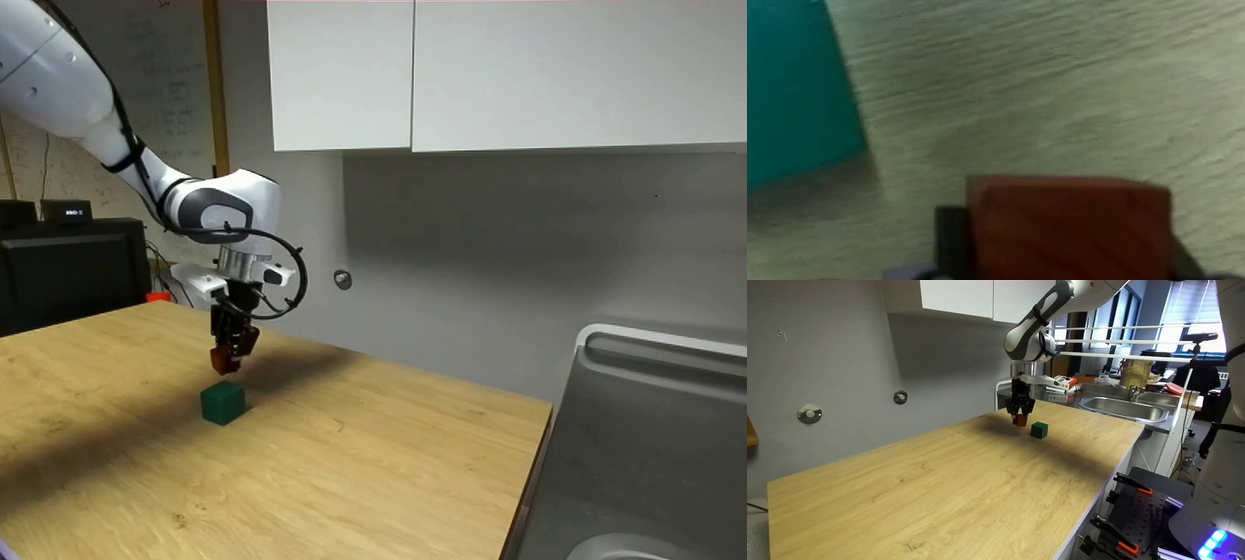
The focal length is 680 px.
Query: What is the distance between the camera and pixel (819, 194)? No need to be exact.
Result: 209 mm.
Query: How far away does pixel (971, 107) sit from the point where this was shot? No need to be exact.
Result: 220 mm.
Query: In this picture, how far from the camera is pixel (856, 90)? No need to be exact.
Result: 209 mm.
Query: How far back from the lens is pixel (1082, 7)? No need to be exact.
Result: 226 mm.
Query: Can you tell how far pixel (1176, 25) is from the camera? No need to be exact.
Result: 236 mm.
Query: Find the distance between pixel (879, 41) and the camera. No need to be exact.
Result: 210 mm.
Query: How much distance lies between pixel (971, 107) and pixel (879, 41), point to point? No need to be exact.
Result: 36 mm.
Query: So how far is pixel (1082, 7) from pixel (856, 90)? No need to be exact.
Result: 77 mm.
